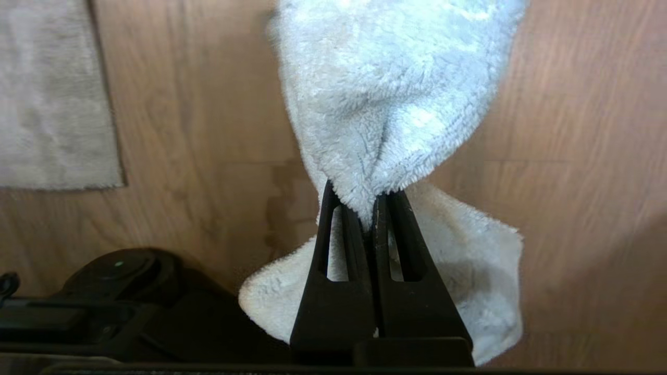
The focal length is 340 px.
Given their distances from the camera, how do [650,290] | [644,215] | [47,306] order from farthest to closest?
[650,290] → [644,215] → [47,306]

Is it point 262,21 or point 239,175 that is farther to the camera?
point 239,175

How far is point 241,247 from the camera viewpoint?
53.8cm

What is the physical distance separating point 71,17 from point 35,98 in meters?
0.122

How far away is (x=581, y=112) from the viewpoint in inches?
17.62

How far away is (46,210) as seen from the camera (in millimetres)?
529

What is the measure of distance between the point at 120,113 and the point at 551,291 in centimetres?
73.1

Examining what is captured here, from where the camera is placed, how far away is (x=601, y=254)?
1.719ft

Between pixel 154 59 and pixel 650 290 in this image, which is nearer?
pixel 154 59

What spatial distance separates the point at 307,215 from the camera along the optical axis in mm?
515

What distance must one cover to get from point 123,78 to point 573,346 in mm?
863

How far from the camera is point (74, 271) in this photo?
56.7 cm

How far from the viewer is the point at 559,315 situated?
0.569 m

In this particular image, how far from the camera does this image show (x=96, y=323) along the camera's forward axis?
0.359 meters

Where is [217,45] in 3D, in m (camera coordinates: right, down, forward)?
(-0.150, -0.183, 0.435)

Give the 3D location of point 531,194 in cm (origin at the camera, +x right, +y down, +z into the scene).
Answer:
(29.8, 1.5, 49.1)

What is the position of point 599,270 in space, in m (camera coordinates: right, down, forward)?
(0.441, 0.141, 0.535)

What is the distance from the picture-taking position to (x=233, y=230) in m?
0.529

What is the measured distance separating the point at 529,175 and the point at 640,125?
157mm

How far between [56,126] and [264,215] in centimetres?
30.8

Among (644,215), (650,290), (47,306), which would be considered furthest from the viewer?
(650,290)

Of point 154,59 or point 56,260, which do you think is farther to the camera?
point 56,260

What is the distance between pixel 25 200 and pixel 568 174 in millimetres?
833
